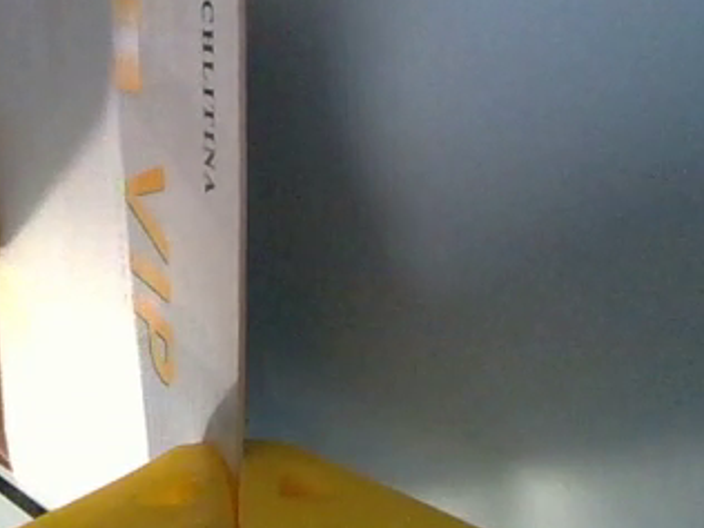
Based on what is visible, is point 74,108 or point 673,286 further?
point 74,108

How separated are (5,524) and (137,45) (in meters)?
0.12

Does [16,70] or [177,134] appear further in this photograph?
[16,70]

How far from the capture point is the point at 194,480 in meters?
0.08

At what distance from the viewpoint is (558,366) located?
0.09m

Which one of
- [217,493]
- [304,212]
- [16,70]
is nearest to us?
[217,493]

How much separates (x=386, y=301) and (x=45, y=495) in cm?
8.8

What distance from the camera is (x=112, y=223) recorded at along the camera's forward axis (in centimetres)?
11.8

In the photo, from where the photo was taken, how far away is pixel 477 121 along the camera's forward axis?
0.09 meters

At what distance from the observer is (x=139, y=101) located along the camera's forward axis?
0.10m

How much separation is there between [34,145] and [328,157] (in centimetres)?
5.3

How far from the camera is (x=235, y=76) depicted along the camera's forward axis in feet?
0.28

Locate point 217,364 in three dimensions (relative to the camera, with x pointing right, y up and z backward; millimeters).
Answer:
(-15, -11, -95)

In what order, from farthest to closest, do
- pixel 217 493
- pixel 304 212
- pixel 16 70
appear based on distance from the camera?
pixel 16 70
pixel 304 212
pixel 217 493

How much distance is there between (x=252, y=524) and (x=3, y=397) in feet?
0.33

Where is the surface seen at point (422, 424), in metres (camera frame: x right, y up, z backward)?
(0.007, -0.018, -0.103)

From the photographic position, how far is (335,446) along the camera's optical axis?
112 mm

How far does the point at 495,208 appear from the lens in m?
0.09

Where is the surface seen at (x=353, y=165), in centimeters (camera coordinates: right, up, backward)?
(0.0, 1.1, -10.2)

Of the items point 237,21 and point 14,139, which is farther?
point 14,139

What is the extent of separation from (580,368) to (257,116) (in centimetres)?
4.7

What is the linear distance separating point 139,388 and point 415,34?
6.0cm

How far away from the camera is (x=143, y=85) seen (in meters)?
0.10
